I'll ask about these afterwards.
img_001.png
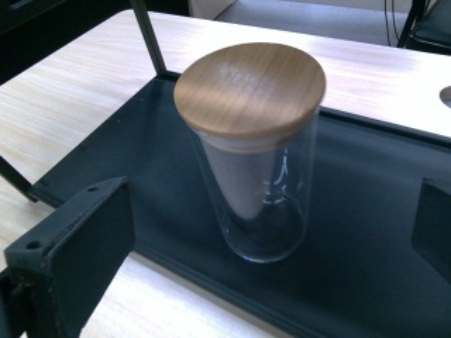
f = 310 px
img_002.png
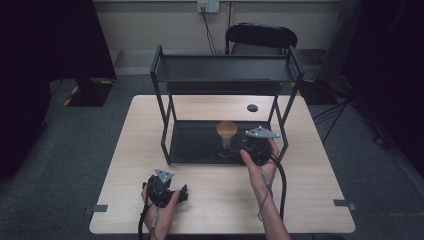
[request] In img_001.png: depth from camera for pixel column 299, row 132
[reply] 123 mm
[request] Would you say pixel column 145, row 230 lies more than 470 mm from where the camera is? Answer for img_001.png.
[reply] No
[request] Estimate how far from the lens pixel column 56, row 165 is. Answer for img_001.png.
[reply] 302 mm
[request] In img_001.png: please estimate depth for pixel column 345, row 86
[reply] 343 mm
